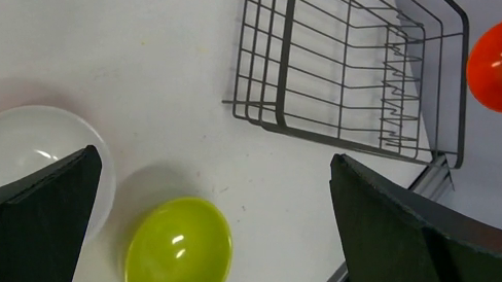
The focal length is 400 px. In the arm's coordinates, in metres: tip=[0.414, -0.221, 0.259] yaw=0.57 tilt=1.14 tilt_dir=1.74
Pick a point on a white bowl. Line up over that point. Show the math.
White bowl: at (22, 140)
Where the gripper would land: (38, 156)
Gap right in the picture ≈ -0.014 m
Gap up in the picture ≈ 0.012 m
Picture right, in the arm's axes = (cos(yaw), sin(yaw)) = (cos(0.57), sin(0.57)) = (0.842, 0.540)
Picture up, in the arm's axes = (-sin(yaw), cos(yaw)) = (-0.540, 0.842)
Move = gap right × picture right + gap up × picture up = -0.014 × (0.842, 0.540) + 0.012 × (-0.540, 0.842) = (-0.018, 0.003) m
Goal = tip + move = (0.414, -0.221) + (-0.018, 0.003) = (0.396, -0.218) m
Length of the move = √((-0.018)² + 0.003²) = 0.018 m
Lined up already (within 0.02 m)? 0.018 < 0.02, so yes
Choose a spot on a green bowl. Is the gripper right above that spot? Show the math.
Green bowl: at (177, 261)
Where the gripper would land: (38, 156)
Gap right in the picture ≈ 0.133 m
Gap up in the picture ≈ -0.103 m
Picture right, in the arm's axes = (cos(yaw), sin(yaw)) = (cos(0.57), sin(0.57)) = (0.842, 0.540)
Picture up, in the arm's axes = (-sin(yaw), cos(yaw)) = (-0.540, 0.842)
Move = gap right × picture right + gap up × picture up = 0.133 × (0.842, 0.540) + (-0.103) × (-0.540, 0.842) = (0.168, -0.015) m
Goal = tip + move = (0.414, -0.221) + (0.168, -0.015) = (0.582, -0.236) m
Length of the move = √(0.168² + (-0.015)²) = 0.169 m
Lined up (within 0.02 m)? 0.169 ≥ 0.02, so no
